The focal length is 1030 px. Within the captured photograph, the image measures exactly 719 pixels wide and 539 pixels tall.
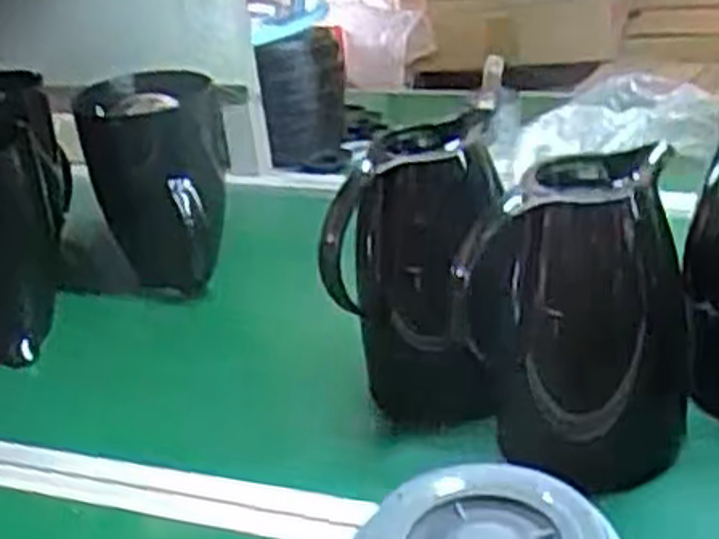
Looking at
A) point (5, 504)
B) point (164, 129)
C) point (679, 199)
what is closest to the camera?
point (5, 504)

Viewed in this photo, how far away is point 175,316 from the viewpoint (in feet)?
3.240

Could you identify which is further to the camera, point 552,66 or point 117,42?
point 552,66

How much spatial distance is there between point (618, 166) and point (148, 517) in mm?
396

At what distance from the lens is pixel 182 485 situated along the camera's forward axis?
718mm

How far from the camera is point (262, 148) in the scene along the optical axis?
123.8 cm

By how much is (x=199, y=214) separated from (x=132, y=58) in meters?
0.358

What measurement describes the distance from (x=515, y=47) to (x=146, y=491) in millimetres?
1399

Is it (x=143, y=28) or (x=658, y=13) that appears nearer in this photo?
(x=143, y=28)

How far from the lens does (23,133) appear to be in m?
0.928

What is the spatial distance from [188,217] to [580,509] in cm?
56.3

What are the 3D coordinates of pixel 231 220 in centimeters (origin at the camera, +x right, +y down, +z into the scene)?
(-14.9, -5.7, 121.1)

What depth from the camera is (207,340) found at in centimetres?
96.6

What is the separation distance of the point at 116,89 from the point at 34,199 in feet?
0.466

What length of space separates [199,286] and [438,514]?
21.46 inches

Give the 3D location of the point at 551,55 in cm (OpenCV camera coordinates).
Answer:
(36.0, -40.2, 192.1)

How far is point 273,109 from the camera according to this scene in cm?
123.8

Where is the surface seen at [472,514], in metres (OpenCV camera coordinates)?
(0.053, 0.115, 0.484)

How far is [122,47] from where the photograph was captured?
1.231m

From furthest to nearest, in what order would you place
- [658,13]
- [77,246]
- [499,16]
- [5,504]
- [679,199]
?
1. [658,13]
2. [499,16]
3. [77,246]
4. [679,199]
5. [5,504]

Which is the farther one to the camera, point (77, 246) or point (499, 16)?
point (499, 16)

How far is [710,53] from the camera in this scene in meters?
1.949

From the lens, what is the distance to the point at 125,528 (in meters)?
0.723
